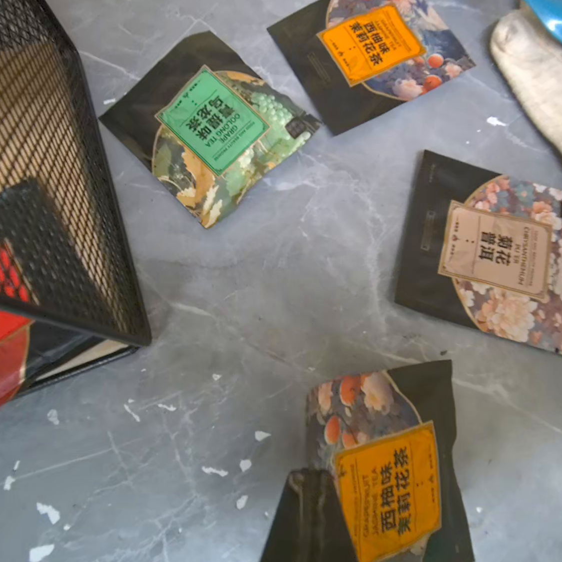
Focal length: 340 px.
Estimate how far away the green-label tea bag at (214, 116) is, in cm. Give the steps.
True size: about 7.5 cm
Opposite edges: (155, 175), (257, 76)
Apparent size = sqrt((257 - 155)^2 + (175 - 76)^2) = 142 px
Depth = focal length * true size / apparent size = 340 * 7.5 / 142 = 18.0 cm
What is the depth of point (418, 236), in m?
0.168
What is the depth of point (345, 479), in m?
0.109
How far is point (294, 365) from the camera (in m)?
0.154
